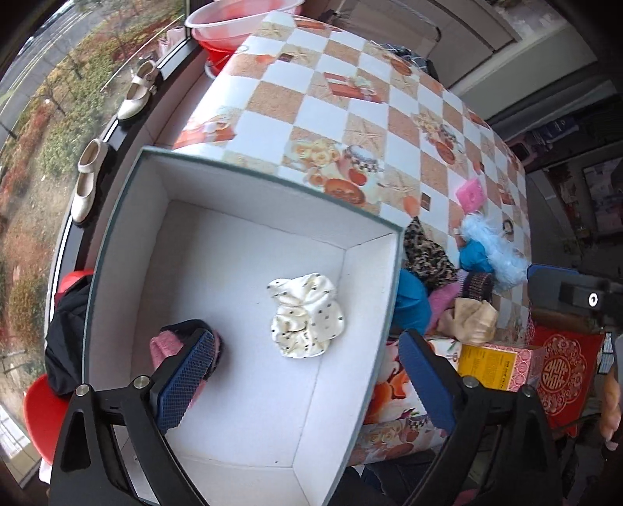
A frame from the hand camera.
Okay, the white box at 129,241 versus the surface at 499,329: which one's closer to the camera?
the white box at 129,241
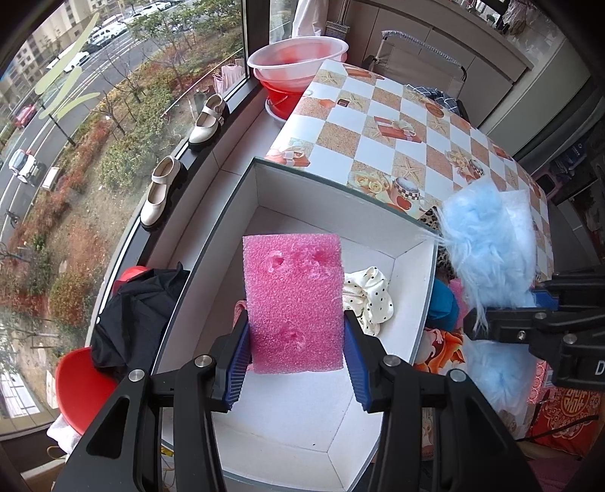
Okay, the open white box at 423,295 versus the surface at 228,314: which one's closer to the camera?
the open white box at 423,295
